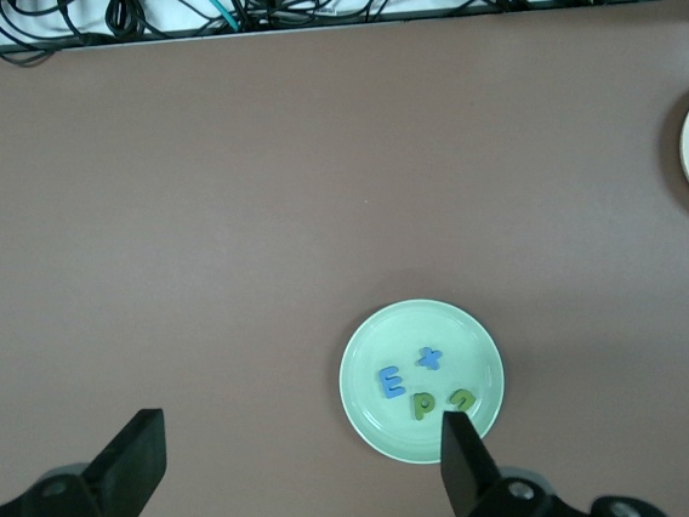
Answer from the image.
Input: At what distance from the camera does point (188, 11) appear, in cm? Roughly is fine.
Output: In camera coordinates, point (188, 11) has a depth of 63 cm.
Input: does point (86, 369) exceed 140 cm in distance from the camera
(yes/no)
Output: no
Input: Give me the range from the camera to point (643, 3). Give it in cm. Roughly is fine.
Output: Along the camera's viewing axis, point (643, 3) is 62 cm out.
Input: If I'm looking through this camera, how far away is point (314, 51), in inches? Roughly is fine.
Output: The camera is separated from point (314, 51) by 25 in.
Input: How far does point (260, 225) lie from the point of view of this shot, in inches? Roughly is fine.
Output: The camera sees point (260, 225) at a depth of 24 in.
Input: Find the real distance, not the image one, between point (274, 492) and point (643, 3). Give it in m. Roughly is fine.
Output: The real-world distance between point (274, 492) and point (643, 3) is approximately 0.80 m.
